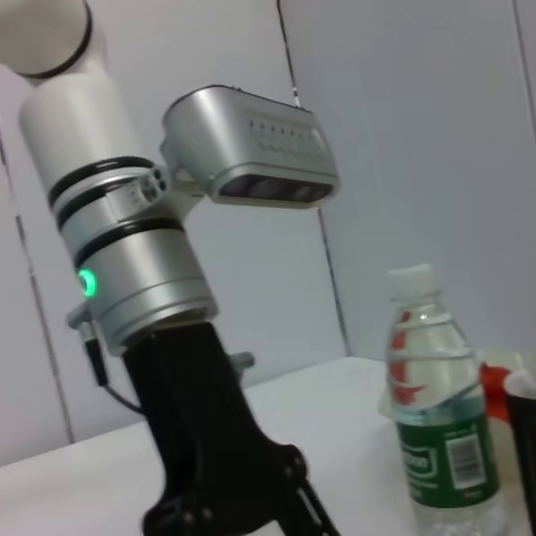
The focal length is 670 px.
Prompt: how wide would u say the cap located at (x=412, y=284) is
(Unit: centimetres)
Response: 2.7 centimetres

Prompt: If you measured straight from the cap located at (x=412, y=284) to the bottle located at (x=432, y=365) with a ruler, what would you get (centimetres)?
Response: 5.2 centimetres

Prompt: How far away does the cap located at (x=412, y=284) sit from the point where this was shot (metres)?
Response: 0.425 metres

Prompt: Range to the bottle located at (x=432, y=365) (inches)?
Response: 16.5 inches

